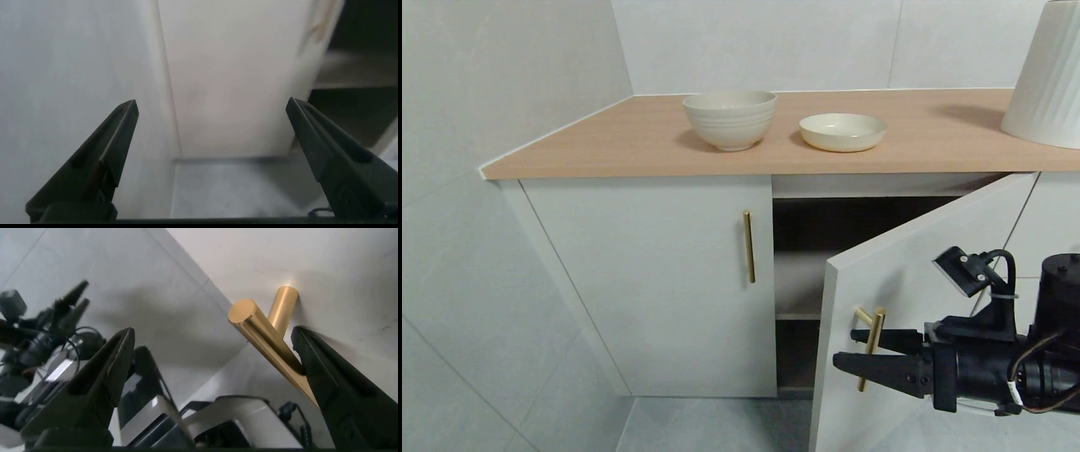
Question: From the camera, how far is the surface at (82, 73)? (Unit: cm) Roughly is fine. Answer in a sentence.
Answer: From the lens, the surface at (82, 73) is about 21 centimetres away.

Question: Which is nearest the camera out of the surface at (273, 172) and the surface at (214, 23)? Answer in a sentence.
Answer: From the camera's viewpoint, the closer of the surface at (273, 172) and the surface at (214, 23) is the surface at (214, 23).

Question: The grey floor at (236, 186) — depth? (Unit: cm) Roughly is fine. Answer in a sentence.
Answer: The grey floor at (236, 186) lies at roughly 75 centimetres from the camera.

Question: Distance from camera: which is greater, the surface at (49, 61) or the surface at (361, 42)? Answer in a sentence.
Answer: Looking at the surface at (49, 61) and the surface at (361, 42), the one further back is the surface at (361, 42).

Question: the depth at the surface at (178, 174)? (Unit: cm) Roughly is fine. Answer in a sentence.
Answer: In this image, the depth of the surface at (178, 174) is roughly 79 centimetres.

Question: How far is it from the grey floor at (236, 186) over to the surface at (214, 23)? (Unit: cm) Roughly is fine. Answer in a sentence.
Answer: The straight-line distance between the grey floor at (236, 186) and the surface at (214, 23) is 57 centimetres.

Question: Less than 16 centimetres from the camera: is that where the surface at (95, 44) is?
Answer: no

